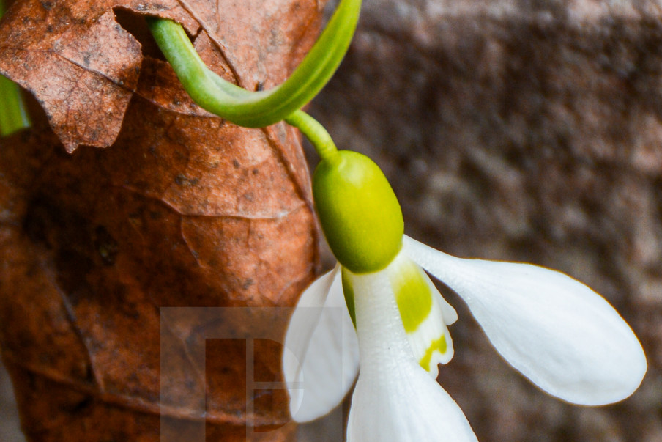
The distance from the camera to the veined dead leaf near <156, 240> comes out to 9.2 centimetres.
